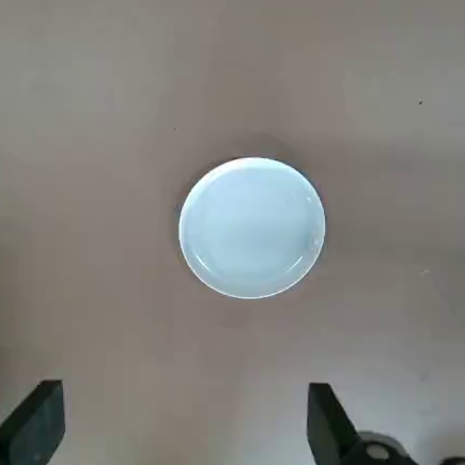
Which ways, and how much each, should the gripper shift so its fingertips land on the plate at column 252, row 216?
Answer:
right by 5.6 centimeters, up by 5.0 centimeters, forward by 39.2 centimeters
